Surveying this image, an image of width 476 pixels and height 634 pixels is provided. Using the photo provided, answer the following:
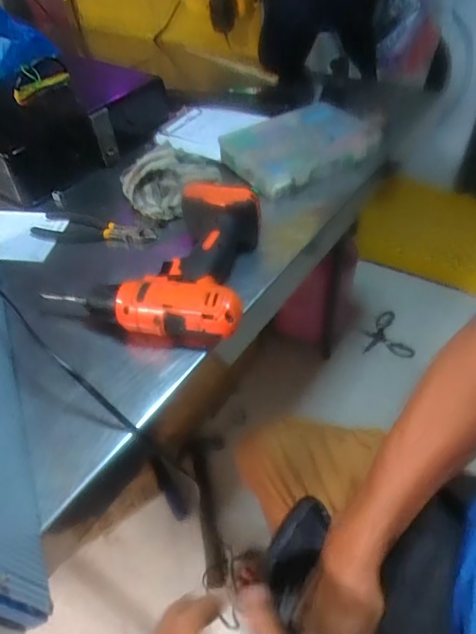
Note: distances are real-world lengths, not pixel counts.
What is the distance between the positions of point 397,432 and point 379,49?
1095mm

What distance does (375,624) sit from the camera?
0.355 m

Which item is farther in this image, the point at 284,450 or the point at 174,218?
the point at 284,450

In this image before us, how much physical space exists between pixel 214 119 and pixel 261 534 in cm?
84.3

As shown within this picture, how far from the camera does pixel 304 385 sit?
1.317 m

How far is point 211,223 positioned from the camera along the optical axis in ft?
1.635

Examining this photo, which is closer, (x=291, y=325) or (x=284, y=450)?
(x=284, y=450)

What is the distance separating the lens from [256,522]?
101.2 cm

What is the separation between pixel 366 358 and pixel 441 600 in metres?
1.023

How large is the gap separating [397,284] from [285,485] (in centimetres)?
103.9

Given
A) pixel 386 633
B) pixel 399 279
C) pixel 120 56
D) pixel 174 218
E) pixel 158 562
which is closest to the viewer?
pixel 386 633

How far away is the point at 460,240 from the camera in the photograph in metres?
1.651

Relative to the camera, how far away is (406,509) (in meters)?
0.375

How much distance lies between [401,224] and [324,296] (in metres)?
0.541

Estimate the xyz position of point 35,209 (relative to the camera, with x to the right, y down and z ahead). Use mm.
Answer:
(-271, -145, 611)

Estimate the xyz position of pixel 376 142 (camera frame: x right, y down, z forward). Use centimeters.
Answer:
(19.6, -24.7, 64.5)

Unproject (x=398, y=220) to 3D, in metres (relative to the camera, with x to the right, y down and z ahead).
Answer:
(0.564, -0.340, 1.605)

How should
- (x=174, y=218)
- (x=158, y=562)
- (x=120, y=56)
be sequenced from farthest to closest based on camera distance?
(x=120, y=56) → (x=158, y=562) → (x=174, y=218)

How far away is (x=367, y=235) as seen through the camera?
1.593 metres

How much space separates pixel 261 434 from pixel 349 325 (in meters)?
0.790

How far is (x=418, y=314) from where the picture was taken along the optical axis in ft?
4.633

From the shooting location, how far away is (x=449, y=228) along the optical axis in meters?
1.642

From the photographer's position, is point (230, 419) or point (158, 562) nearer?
point (158, 562)
